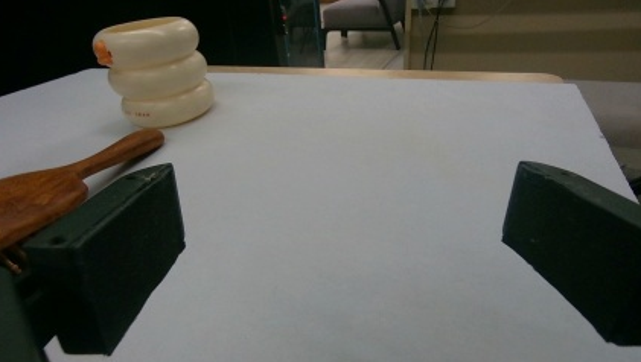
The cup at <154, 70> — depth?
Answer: 33.0 centimetres
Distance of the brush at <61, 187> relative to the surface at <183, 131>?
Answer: 15.2 centimetres
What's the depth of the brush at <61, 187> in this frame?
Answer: 21.3 centimetres
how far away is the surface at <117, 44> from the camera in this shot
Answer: 30.8 centimetres
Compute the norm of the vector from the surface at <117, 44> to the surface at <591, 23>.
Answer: 149.4 centimetres
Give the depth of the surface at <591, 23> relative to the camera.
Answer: 116.4 centimetres
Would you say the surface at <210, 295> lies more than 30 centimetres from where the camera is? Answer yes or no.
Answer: no
